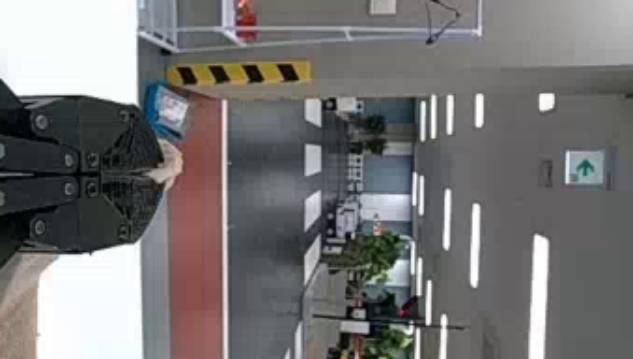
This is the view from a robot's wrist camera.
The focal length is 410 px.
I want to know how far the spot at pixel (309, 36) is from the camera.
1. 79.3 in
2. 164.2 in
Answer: 1
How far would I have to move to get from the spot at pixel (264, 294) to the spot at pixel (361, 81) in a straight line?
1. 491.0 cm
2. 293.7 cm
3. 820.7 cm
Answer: 2
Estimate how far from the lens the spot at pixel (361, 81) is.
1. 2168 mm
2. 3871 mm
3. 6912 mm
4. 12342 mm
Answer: 1
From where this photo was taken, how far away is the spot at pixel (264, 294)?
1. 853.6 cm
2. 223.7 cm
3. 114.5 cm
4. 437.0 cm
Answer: 4
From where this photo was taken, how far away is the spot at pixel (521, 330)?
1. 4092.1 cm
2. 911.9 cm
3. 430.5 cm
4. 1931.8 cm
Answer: 3
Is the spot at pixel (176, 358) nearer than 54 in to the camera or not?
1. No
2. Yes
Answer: 1
